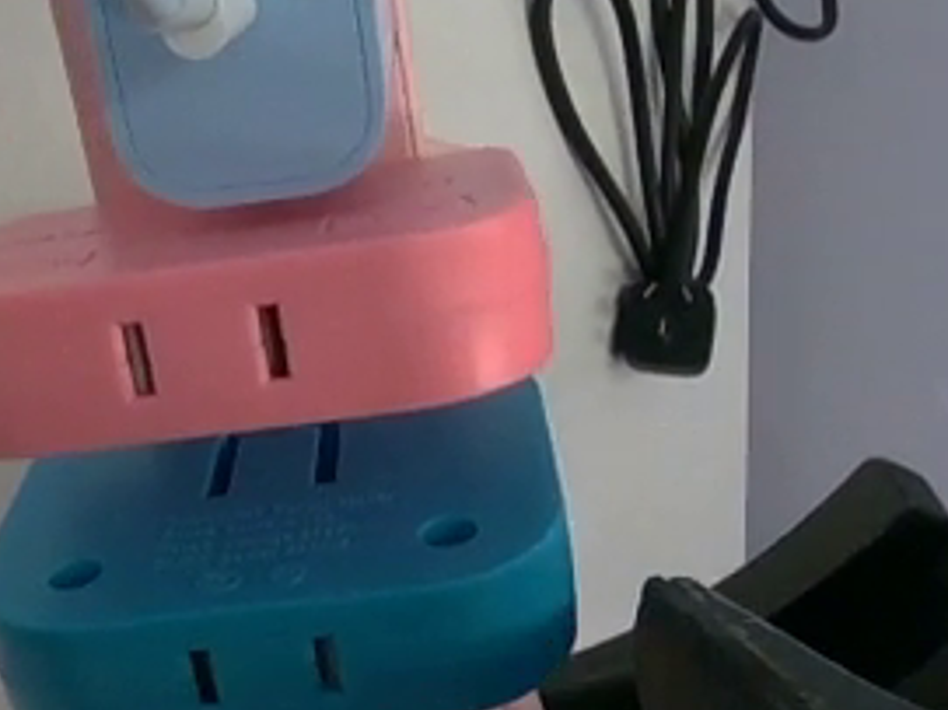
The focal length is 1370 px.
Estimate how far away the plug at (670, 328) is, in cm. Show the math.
Physical size ~ 4.1 cm
Edge pixels: (614, 325), (715, 332)
Apparent size = sqrt((715 - 614)**2 + (332 - 325)**2) = 101 px
Distance from the camera = focal length * physical size / apparent size = 1370 * 4.1 / 101 = 55.6 cm
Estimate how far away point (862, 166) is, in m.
0.701
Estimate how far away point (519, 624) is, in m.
0.141
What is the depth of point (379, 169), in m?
0.152
